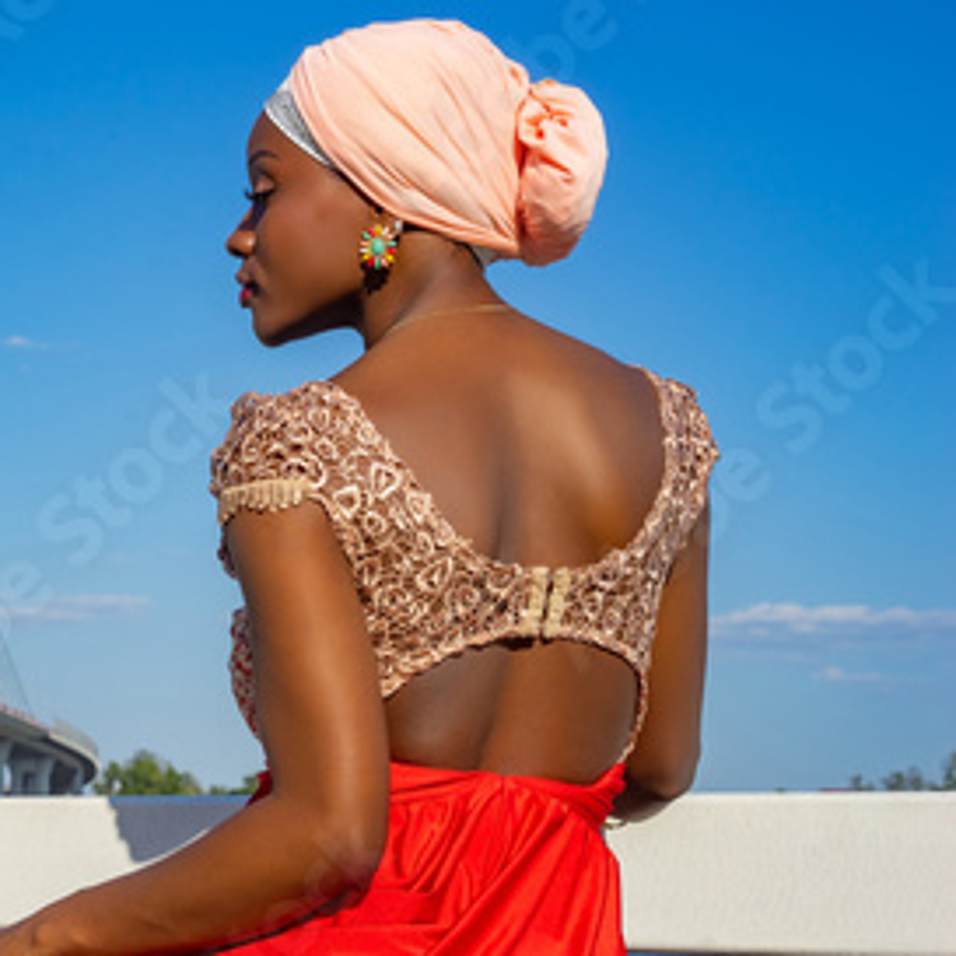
Distance (the cap sleeve at pixel (278,456), the head wrap at pixel (449,134)) - 0.32 m
range to the cap sleeve at pixel (278,456) - 2.29 m
larger camera distance the beige lace top or the point at (64,828) - the point at (64,828)
depth at the point at (600,705) - 2.44 m
